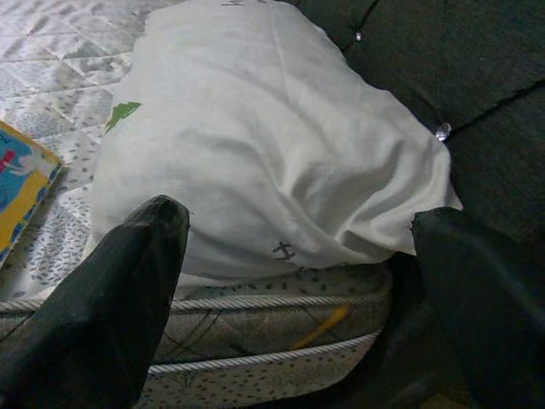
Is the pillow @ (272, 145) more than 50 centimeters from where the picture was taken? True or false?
false
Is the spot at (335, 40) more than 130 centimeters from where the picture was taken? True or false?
false
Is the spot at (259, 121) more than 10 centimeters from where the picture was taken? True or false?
true
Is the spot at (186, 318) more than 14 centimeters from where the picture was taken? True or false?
true
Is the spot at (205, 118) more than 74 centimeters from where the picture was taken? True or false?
false
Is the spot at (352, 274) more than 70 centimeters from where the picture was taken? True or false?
false
